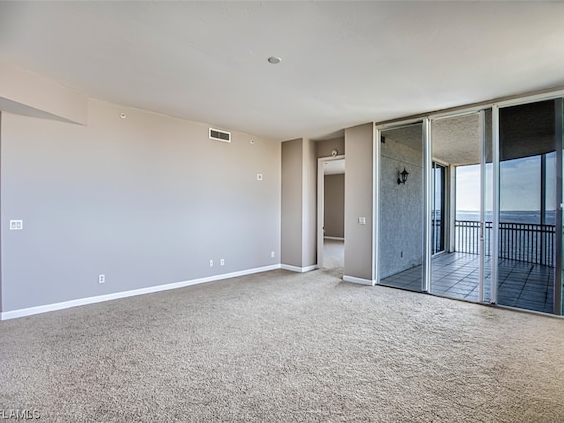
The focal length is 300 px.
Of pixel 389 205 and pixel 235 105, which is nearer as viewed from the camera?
pixel 235 105

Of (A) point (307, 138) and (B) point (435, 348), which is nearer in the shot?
(B) point (435, 348)

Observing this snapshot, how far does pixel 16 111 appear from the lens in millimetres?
3711

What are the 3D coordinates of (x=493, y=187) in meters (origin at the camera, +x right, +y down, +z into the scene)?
(2.98, -0.34, 4.20)

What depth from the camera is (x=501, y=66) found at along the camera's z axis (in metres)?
3.11

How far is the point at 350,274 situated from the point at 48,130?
5118 mm

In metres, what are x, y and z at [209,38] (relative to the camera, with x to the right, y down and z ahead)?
(-0.64, -1.52, 2.69)

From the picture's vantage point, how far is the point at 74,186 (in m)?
4.23

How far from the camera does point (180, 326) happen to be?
3.54 m

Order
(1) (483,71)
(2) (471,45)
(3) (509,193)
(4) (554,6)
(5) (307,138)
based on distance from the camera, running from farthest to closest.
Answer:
(5) (307,138) > (3) (509,193) > (1) (483,71) > (2) (471,45) > (4) (554,6)

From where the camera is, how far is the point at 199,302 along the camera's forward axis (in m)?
4.41

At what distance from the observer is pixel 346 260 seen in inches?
226

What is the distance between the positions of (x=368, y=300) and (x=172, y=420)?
10.5ft

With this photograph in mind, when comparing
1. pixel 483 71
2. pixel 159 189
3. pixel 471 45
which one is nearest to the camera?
pixel 471 45

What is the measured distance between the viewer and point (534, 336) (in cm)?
316

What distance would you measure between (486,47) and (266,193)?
461 centimetres

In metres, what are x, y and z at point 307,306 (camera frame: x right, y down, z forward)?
(0.36, 1.32, 4.22)

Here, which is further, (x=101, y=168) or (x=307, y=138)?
(x=307, y=138)

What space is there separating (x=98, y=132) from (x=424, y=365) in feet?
16.1

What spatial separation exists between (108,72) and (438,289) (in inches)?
218

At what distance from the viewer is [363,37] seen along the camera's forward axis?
2.64 meters

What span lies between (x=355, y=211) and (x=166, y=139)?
11.6 ft

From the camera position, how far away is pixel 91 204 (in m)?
4.37
